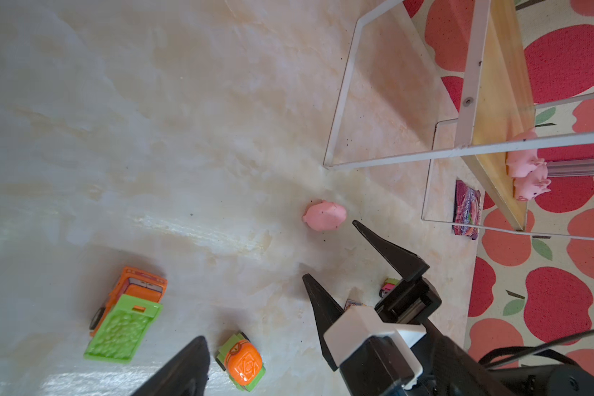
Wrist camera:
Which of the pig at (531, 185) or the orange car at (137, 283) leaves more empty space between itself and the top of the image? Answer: The orange car.
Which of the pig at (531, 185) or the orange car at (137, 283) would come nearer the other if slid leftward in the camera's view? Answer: The pig.
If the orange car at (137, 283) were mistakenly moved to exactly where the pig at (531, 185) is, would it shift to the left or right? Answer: Right.
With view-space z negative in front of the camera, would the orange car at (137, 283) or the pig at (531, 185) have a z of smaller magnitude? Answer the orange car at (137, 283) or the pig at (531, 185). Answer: The orange car.
